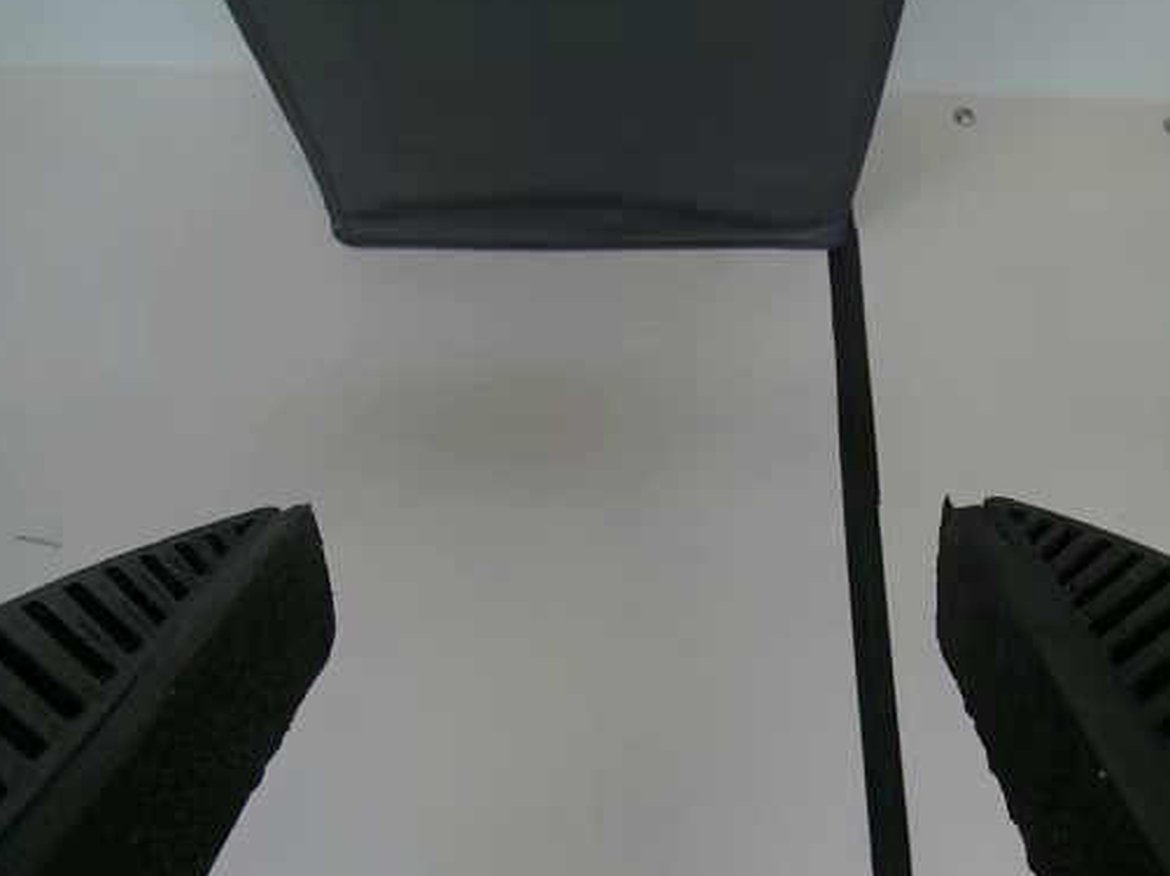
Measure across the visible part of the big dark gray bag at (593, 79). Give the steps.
Physical size ≈ 28.5 cm
Opposite edges: (269, 79), (882, 79)
Size in the image = 882 - 269 = 613 px
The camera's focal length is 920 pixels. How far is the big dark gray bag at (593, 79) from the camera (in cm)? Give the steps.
Distance = focal length × physical size / size in the image = 920 × 28.5 / 613 = 42.8 cm
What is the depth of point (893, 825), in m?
0.407
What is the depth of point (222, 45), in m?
0.561
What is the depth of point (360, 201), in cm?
50.0
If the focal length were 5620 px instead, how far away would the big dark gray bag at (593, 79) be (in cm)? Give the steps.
Distance = focal length × physical size / size in the image = 5620 × 28.5 / 613 = 261.3 cm
